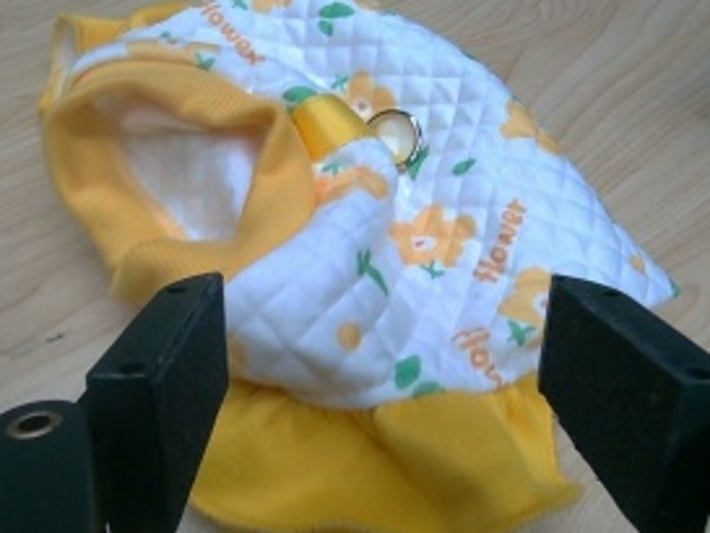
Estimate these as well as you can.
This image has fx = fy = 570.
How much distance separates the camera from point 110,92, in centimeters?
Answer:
approx. 17.3 cm
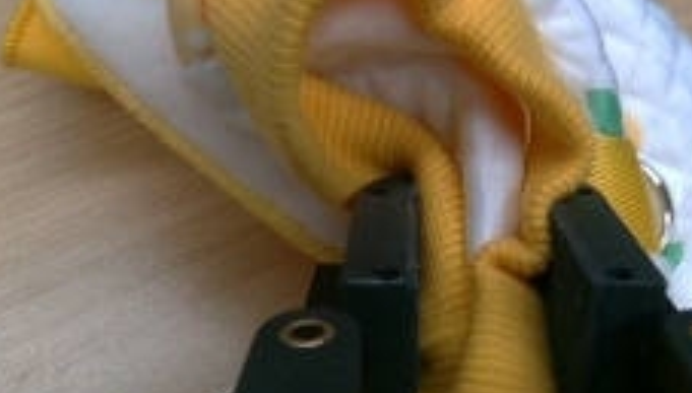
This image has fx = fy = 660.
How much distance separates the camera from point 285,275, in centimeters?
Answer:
approx. 15.6 cm
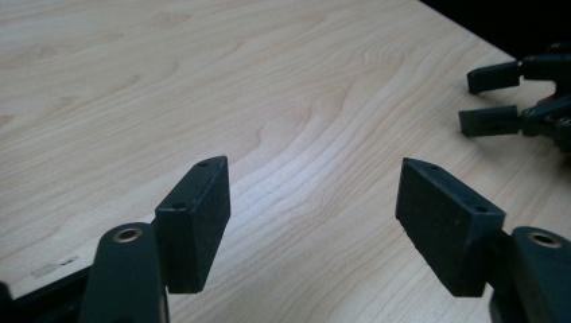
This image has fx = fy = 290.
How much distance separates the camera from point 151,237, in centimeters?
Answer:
approx. 6.4 cm
